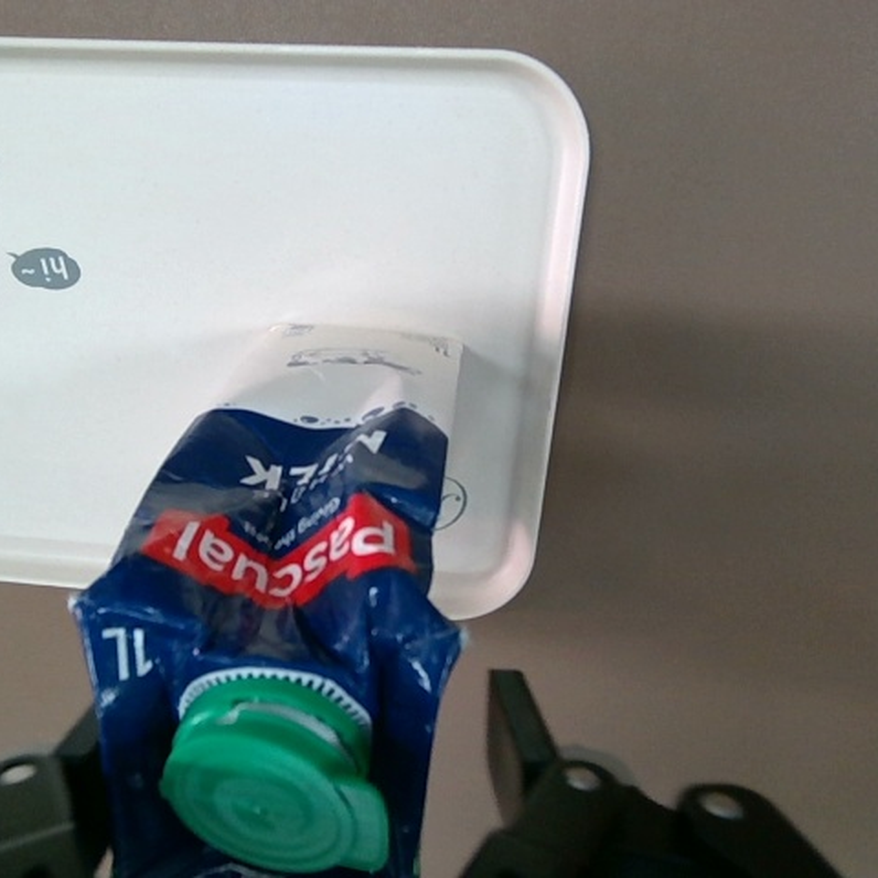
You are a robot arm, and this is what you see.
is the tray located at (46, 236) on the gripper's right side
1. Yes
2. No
2
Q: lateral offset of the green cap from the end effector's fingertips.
0.6 centimeters to the left
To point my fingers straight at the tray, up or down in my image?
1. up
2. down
1
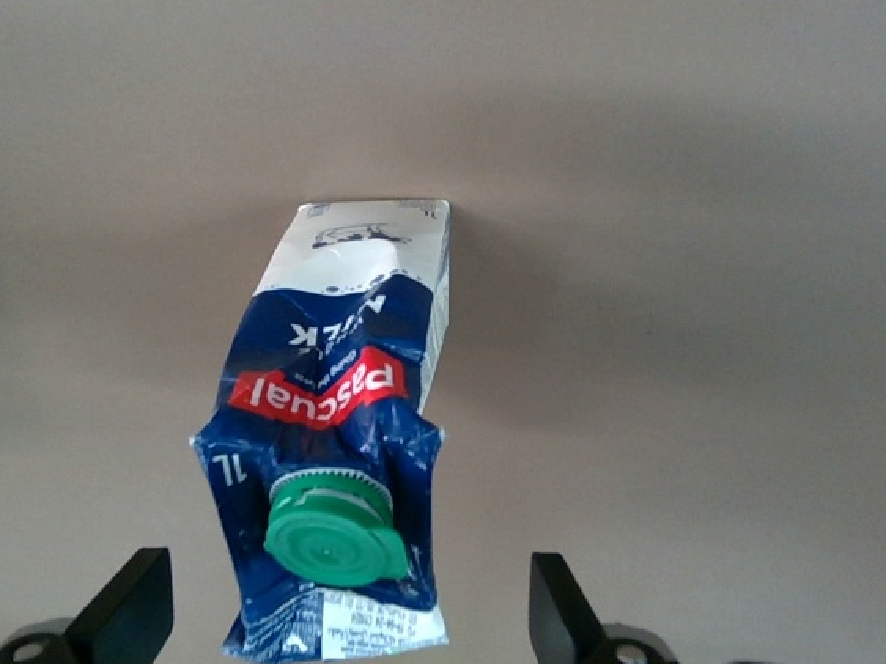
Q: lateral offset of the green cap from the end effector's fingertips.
0.4 centimeters to the left
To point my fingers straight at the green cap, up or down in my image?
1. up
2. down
1
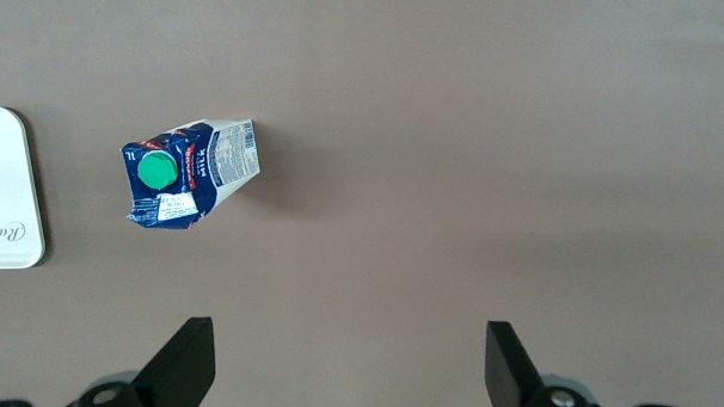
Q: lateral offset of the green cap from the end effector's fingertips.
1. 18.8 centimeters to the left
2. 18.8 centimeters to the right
1
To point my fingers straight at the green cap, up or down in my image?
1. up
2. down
1
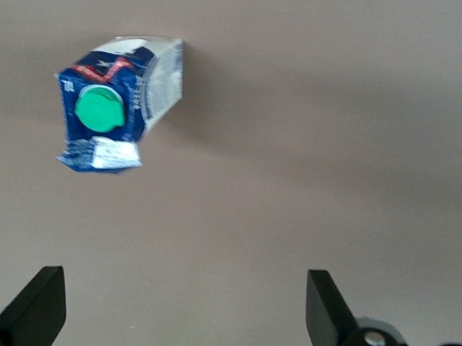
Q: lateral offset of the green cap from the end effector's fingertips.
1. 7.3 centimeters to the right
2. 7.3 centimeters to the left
2
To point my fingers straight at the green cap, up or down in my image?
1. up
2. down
1
